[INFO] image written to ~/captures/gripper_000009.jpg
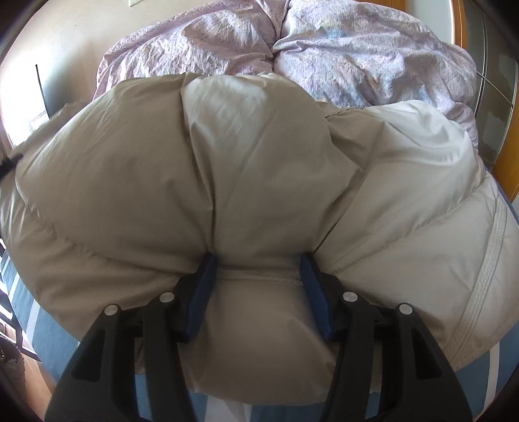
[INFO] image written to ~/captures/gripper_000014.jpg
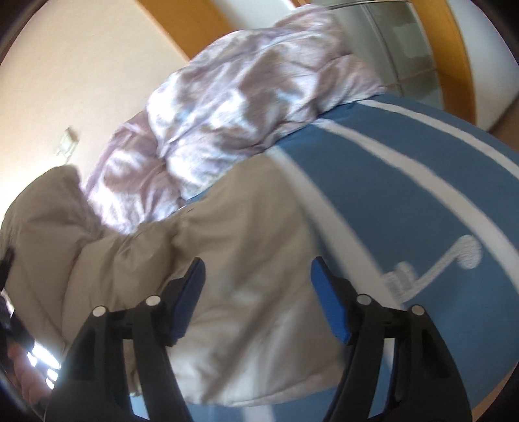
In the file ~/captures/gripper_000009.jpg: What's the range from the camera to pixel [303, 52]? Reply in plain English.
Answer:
31 cm.
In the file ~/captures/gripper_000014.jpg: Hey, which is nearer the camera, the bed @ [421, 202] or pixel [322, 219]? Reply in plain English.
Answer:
It looks like the bed @ [421, 202] is nearer.
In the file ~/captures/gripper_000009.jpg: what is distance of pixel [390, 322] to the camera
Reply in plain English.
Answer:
Looks like 6 cm.
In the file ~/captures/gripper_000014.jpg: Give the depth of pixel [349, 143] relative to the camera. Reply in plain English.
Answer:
I'd estimate 29 cm.
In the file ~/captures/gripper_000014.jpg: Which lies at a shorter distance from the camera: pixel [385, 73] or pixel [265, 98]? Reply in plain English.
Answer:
Pixel [265, 98] is closer to the camera.
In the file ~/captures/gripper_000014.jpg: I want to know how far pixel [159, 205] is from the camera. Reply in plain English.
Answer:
About 47 cm.
